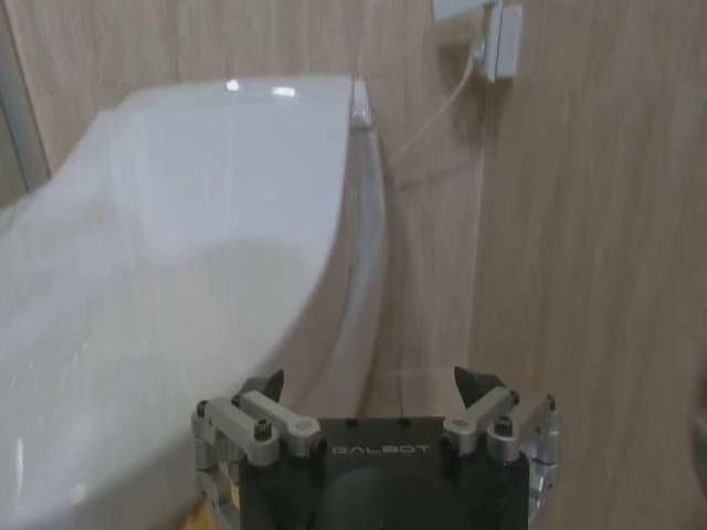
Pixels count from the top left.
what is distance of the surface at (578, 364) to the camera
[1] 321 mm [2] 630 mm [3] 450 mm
3
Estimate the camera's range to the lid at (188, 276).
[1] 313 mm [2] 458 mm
1
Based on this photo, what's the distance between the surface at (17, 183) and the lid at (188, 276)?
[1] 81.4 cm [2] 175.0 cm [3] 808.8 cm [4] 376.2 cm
1
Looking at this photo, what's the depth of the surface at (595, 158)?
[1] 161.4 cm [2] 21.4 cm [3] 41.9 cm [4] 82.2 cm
3
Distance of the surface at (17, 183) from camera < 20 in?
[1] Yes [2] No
2
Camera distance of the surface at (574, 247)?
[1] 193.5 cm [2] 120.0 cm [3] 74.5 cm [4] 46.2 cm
4
